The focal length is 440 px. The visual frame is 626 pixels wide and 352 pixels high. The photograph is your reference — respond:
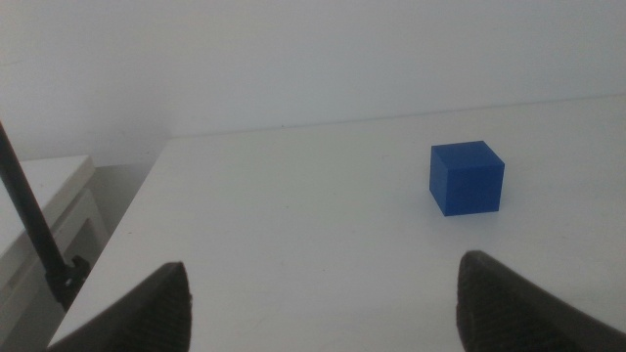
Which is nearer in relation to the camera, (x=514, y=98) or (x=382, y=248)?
(x=382, y=248)

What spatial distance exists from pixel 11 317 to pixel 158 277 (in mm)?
430

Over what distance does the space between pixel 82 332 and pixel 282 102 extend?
546mm

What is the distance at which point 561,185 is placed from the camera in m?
0.43

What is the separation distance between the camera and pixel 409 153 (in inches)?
20.60

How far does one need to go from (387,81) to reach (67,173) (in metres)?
0.44

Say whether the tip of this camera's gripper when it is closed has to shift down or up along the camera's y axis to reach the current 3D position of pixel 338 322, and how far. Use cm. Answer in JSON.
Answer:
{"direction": "down", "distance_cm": 7.2}

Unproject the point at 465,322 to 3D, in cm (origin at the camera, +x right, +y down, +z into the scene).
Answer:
(3.8, 3.7, 11.4)

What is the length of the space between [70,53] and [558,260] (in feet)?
1.97

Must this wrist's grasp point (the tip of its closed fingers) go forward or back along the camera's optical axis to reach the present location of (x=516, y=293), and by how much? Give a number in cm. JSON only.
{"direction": "back", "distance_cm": 2.8}

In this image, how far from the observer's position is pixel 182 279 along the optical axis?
0.11 meters

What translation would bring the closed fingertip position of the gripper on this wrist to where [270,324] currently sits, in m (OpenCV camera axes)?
(-0.037, 0.075, 0.195)

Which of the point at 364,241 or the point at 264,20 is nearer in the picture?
the point at 364,241

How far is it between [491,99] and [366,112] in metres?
0.17

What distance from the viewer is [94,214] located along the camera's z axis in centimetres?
63.6

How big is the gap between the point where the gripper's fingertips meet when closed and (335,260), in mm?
251

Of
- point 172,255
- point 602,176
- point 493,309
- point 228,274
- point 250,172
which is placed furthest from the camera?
point 250,172

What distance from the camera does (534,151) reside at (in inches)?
19.62

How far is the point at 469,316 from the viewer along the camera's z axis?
0.364 feet

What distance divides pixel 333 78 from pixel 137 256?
0.34 metres

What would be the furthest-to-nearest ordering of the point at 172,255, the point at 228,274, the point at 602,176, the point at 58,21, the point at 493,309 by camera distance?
1. the point at 58,21
2. the point at 602,176
3. the point at 172,255
4. the point at 228,274
5. the point at 493,309

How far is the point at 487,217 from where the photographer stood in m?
0.40

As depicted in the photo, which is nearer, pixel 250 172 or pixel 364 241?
pixel 364 241

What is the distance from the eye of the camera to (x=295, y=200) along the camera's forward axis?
17.93 inches

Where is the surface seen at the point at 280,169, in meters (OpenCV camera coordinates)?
(-0.044, -0.010, 0.518)

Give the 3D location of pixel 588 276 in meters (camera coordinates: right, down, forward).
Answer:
(0.196, 0.071, 0.323)

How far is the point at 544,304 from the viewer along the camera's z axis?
8.7 cm
